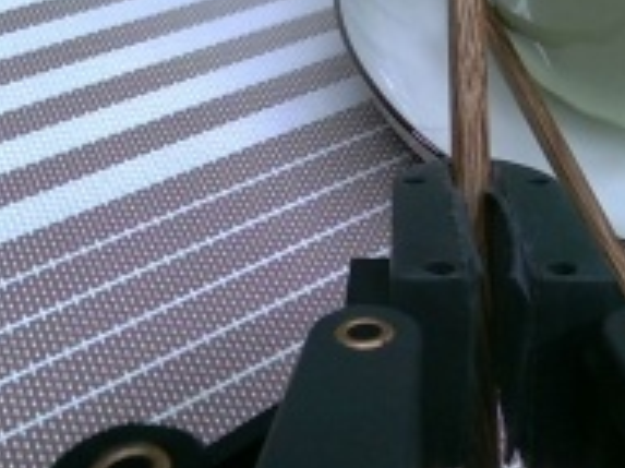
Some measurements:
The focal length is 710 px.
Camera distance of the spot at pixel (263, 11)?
24.5 cm

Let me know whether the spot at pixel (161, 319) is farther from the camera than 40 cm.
No

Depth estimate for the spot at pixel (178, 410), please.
17.1 cm

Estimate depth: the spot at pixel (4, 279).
18.9 cm

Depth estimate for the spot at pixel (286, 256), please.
19.2 cm

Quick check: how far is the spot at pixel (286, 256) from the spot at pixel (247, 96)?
6.0 cm

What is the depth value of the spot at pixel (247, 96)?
22.3 cm

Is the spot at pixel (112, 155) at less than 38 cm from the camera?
Yes

